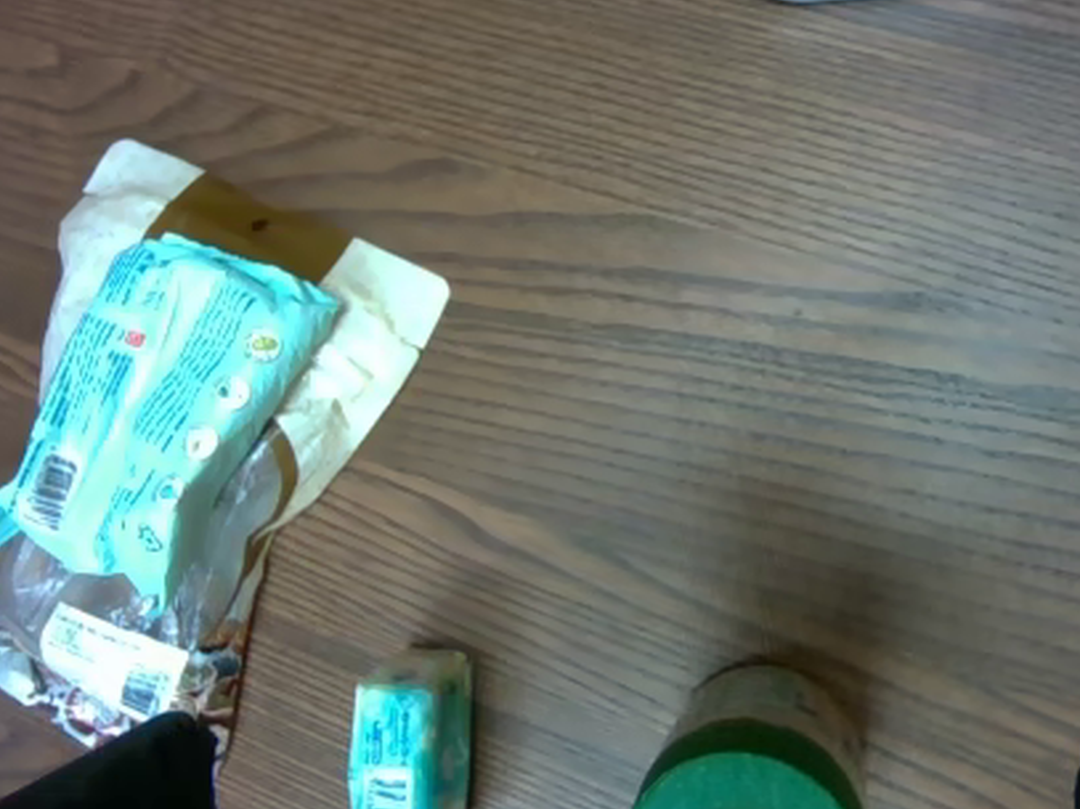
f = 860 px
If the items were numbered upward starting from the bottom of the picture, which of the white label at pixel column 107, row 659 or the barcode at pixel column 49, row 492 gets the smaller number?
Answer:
the white label
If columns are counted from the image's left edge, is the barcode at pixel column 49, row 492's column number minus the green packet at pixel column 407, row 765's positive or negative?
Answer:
negative
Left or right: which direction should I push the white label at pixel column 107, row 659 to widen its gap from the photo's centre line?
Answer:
left
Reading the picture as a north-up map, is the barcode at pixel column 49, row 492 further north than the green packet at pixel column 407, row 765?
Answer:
yes
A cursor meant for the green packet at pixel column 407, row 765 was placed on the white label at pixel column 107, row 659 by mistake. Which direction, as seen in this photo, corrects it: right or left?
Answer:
right
